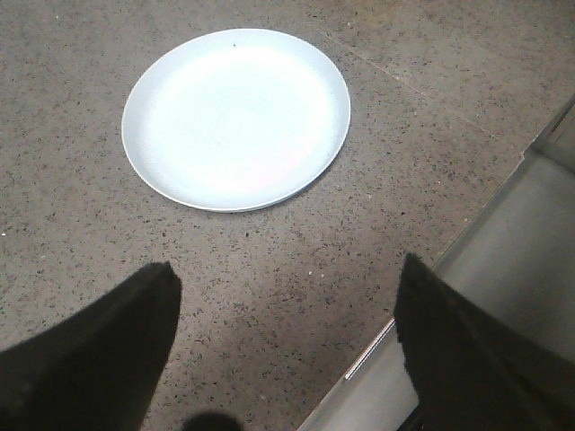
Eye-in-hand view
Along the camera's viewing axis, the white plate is 14.6 inches out.
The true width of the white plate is 7.1 inches.
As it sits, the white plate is 0.7 inches tall.
